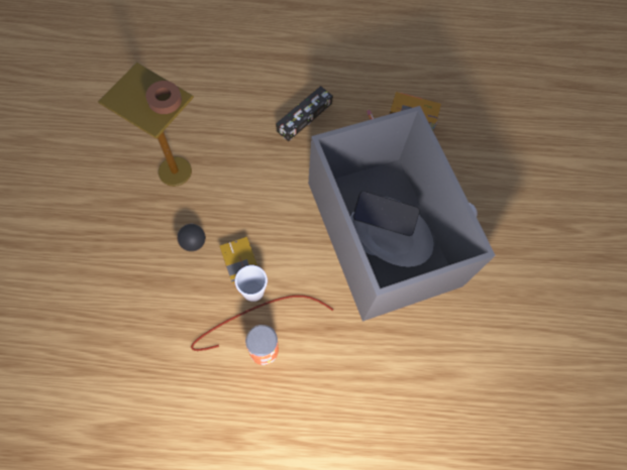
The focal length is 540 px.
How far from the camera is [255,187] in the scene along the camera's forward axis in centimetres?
137.5

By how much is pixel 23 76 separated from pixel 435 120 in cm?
111.1

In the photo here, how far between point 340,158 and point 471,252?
37.6 centimetres

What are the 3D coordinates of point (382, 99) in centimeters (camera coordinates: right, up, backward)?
(18.9, 37.4, -149.3)

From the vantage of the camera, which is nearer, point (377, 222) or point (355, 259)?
point (355, 259)

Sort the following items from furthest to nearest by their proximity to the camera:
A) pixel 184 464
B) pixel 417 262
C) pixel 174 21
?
pixel 174 21
pixel 417 262
pixel 184 464

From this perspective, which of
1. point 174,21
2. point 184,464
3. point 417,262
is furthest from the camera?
point 174,21

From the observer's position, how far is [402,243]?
50.49 inches

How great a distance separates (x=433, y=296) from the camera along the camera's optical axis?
4.184 feet

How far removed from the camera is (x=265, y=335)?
111.3cm

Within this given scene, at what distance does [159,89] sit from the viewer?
1.083 metres

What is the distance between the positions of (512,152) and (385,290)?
642 millimetres

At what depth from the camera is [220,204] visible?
4.439 ft

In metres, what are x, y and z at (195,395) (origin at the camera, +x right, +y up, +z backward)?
(-0.257, -0.351, -1.179)

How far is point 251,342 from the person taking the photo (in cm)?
110.6

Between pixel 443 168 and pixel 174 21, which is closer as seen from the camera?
pixel 443 168

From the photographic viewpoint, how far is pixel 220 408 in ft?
3.842

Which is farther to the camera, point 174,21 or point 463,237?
point 174,21

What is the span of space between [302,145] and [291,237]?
0.262 m

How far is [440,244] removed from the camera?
4.344ft

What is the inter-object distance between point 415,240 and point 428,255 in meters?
0.057

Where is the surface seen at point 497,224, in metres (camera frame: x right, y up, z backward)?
(0.463, 0.027, -1.366)

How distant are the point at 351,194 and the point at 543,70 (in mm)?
696
